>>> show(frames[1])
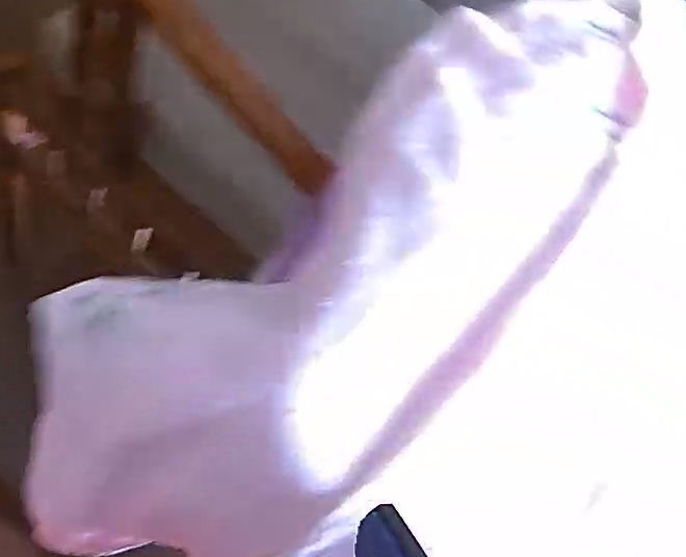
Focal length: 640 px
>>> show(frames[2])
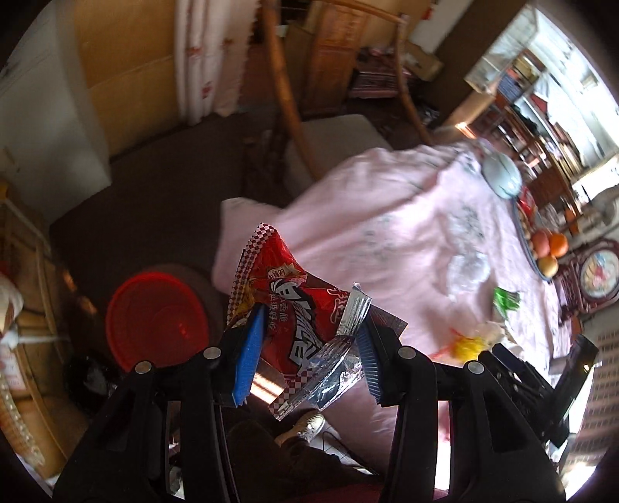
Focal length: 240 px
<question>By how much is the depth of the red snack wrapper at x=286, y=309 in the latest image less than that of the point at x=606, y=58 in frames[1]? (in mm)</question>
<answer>256 millimetres.</answer>
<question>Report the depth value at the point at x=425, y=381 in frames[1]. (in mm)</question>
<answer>208 millimetres.</answer>
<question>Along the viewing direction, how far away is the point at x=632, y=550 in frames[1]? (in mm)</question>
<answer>233 millimetres.</answer>
